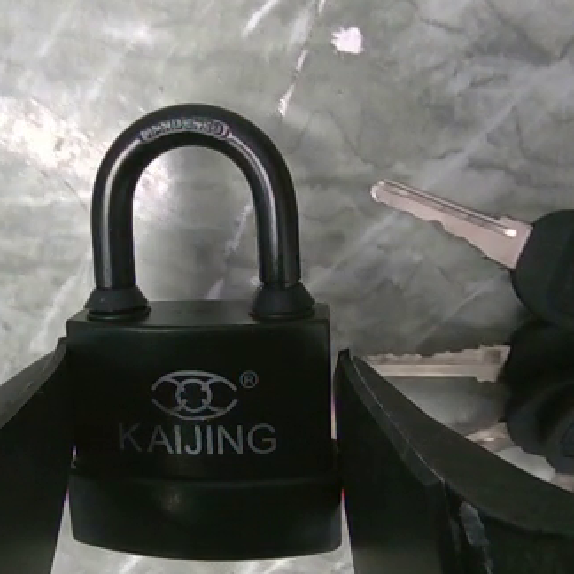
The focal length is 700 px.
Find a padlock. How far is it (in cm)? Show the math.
Position in the image: (204, 459)
Edges: (195, 105), (206, 558)
Apparent span = √((206 − 195)² + (558 − 105)²) = 453 px
Real span ≈ 8.7 cm
Depth = focal length × real span / apparent span = 700 × 8.7 / 453 = 13.4 cm
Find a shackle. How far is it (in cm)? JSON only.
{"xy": [188, 124], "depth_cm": 13.1}
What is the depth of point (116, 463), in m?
0.138
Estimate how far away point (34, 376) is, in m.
0.124
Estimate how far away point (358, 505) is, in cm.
11.5
